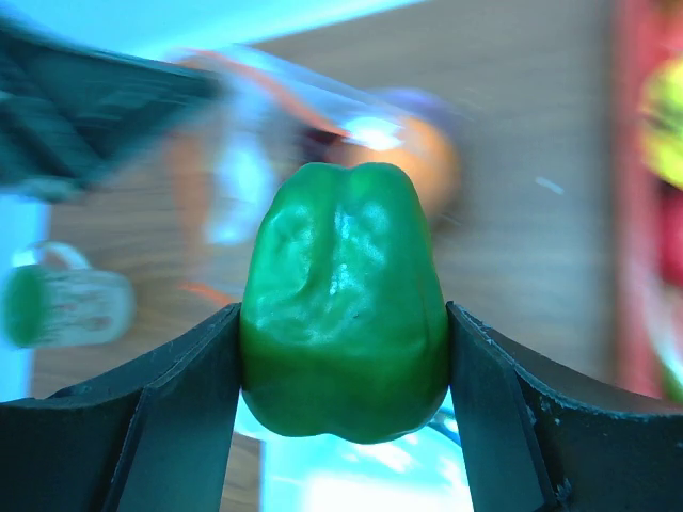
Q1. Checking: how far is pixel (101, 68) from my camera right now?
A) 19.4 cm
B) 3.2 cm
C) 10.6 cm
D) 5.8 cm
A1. A

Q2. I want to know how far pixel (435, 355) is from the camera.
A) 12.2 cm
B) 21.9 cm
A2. A

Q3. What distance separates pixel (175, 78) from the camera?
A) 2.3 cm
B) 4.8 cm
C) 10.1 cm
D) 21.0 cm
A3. D

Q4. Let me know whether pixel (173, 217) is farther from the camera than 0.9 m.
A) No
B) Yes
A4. A

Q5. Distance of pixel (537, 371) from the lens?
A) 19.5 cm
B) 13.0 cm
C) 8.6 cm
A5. C

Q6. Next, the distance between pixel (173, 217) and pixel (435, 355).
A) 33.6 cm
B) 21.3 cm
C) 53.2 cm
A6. C

